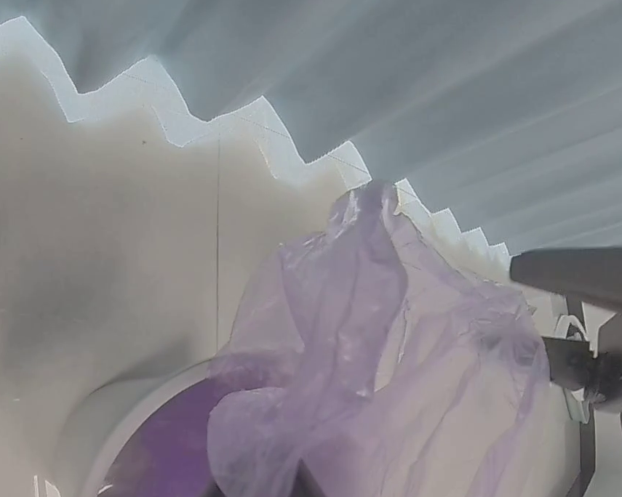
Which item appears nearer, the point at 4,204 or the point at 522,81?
the point at 4,204

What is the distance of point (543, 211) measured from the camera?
1.022m

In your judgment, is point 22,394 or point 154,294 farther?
point 154,294

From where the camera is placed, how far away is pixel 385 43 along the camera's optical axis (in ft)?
1.588

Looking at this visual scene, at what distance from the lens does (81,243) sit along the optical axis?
1.279 ft

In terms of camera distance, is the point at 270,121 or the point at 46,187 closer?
the point at 46,187

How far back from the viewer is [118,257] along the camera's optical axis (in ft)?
1.371

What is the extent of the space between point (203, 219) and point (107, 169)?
0.490ft

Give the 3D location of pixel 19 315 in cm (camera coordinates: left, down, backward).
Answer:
(30.4, 7.0, -32.0)

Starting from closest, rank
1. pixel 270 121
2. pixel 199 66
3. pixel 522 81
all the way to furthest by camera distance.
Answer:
pixel 199 66 < pixel 522 81 < pixel 270 121

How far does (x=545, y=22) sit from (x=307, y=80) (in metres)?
0.344

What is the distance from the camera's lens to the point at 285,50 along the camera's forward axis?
0.419 m

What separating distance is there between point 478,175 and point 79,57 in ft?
2.595

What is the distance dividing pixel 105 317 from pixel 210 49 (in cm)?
35.9

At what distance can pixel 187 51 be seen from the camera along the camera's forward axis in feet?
1.498

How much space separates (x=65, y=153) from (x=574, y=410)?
224.7 centimetres

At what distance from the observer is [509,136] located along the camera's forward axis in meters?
0.721

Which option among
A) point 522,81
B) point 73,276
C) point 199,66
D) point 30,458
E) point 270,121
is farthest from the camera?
point 270,121

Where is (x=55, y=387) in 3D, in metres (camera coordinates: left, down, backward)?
(0.266, 0.149, -0.326)

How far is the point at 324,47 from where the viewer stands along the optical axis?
1.729 ft

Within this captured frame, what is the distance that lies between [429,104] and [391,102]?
176 mm

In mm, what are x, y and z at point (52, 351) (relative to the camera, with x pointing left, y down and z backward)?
(273, 111, -336)

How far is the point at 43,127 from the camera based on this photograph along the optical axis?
0.386 metres
